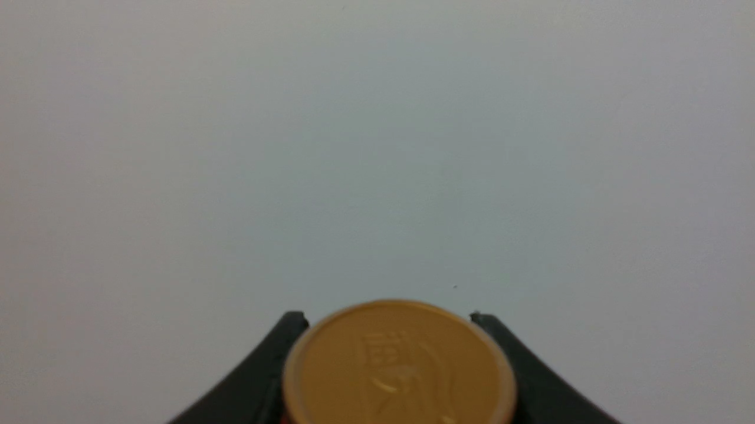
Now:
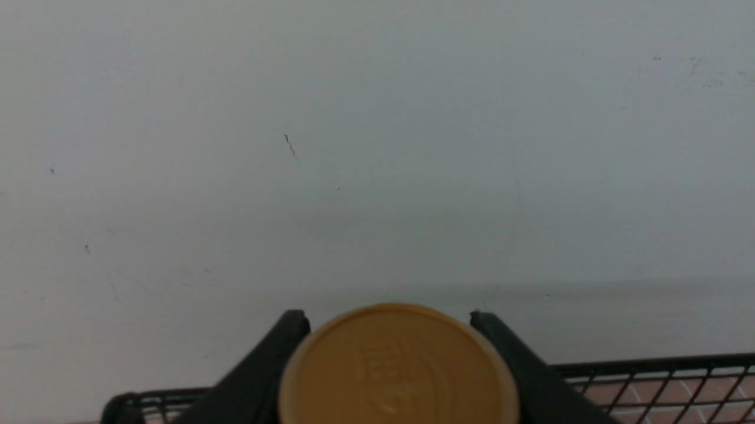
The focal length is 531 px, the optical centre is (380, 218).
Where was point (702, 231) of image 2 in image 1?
out of view
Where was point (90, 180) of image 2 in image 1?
out of view
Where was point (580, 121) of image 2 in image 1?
out of view
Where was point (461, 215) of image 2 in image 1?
out of view
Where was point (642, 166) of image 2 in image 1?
out of view
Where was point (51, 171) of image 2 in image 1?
out of view
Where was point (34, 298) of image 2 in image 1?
out of view
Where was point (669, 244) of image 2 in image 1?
out of view
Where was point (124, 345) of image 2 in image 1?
out of view
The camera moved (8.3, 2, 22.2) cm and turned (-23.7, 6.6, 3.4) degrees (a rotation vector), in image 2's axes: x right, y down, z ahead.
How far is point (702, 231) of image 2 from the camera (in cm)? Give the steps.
In image 1: out of view, so can't triangulate
Depth ~ 32.4 cm
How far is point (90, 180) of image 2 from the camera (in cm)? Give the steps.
In image 1: out of view, so can't triangulate
Depth ~ 23.8 cm
